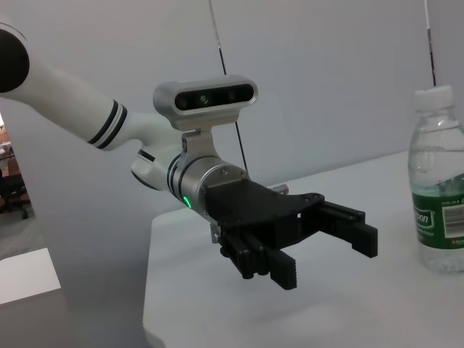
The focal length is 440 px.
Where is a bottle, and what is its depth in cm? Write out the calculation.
Location: (438, 196)
Opposite edges: (435, 87), (435, 271)
Apparent size = 271 - 87 = 184 px
Physical size ≈ 18.0 cm
Distance = focal length × physical size / apparent size = 440 × 18.0 / 184 = 43.0 cm
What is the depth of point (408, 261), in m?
0.47
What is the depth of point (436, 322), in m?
0.36
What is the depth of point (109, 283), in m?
0.86
